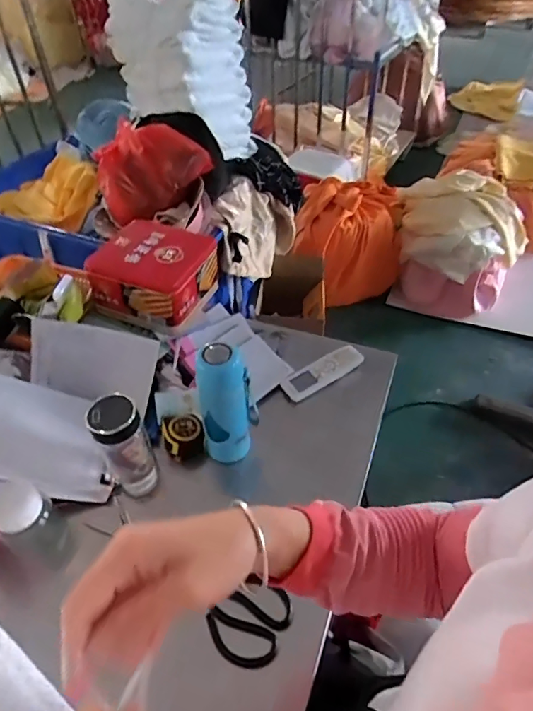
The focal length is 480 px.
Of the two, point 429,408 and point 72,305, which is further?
point 429,408

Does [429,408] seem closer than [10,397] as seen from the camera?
No

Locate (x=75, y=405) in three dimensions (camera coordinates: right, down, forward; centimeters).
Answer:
(-30.6, 8.0, 77.0)

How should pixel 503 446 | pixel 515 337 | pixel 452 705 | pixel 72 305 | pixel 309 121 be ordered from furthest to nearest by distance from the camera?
pixel 309 121, pixel 515 337, pixel 503 446, pixel 72 305, pixel 452 705

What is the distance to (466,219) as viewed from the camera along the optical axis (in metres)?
1.977

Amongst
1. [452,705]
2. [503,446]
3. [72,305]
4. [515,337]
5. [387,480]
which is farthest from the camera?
[515,337]

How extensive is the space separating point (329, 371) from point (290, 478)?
0.210 metres

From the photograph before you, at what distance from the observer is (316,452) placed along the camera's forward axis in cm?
88.0

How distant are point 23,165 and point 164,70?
2.299ft

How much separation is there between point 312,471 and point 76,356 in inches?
18.14

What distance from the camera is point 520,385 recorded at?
6.202ft

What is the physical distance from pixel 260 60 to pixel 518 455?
2004mm

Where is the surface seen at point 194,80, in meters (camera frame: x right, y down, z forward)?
(-0.192, -0.735, 1.280)

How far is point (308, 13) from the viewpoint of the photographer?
214.5 centimetres

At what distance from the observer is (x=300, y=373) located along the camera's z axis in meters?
0.874

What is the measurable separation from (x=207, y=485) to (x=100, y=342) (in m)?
0.292

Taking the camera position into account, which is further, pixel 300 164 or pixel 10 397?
pixel 300 164

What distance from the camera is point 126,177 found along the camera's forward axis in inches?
45.46

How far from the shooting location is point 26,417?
27.71 inches

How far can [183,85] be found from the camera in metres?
1.300

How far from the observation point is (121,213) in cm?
115.9

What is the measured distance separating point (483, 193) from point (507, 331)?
23.69 inches

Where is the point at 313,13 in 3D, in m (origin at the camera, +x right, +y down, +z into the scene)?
(0.208, -1.514, 2.118)
